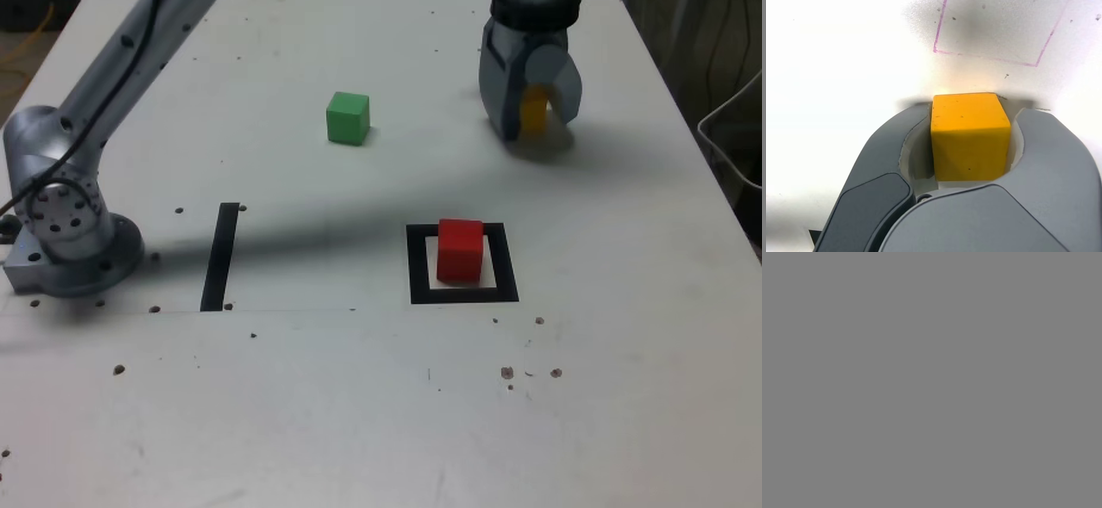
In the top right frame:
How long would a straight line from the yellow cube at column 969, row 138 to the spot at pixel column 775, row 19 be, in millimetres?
It comes to 125 millimetres.

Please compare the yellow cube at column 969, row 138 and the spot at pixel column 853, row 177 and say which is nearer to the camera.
The spot at pixel column 853, row 177 is closer.

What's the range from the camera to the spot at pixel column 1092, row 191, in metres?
That's 0.061 metres.

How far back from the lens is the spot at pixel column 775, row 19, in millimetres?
Somewhere near 113 millimetres.

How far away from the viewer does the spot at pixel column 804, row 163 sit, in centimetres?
It's about 17.6 centimetres away.

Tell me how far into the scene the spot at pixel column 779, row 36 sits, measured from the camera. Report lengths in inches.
Around 4.7 inches.

